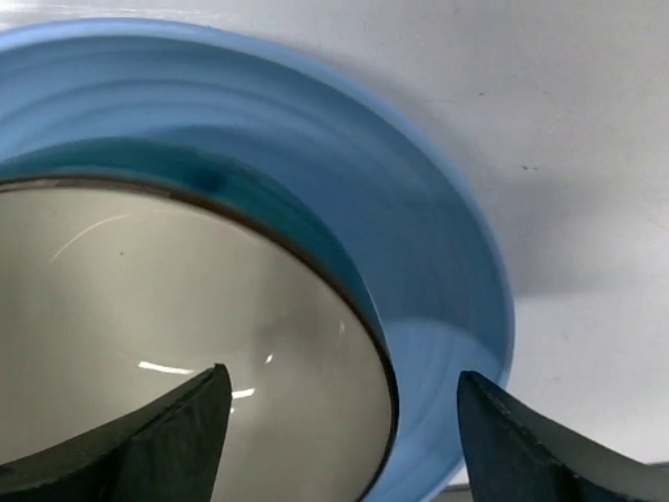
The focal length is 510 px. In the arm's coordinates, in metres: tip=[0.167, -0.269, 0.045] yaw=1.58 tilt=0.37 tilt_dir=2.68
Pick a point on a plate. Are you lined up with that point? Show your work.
Plate: at (30, 88)
Going straight down, the gripper lands at: (341, 378)
Error right in the picture ≈ -0.071 m
Error up in the picture ≈ 0.076 m
Picture right, in the arm's axes = (cos(yaw), sin(yaw)) = (cos(1.58), sin(1.58)) = (-0.009, 1.000)
Picture up, in the arm's axes = (-sin(yaw), cos(yaw)) = (-1.000, -0.009)
Move = error right * picture right + error up * picture up = -0.071 * (-0.009, 1.000) + 0.076 * (-1.000, -0.009) = (-0.075, -0.072) m
New position = tip + move = (0.167, -0.269) + (-0.075, -0.072) = (0.092, -0.341) m
Length of the move = sqrt((-0.075)^2 + (-0.072)^2) = 0.104 m
Lined up (within 0.02 m)? 0.104 >= 0.02, so no
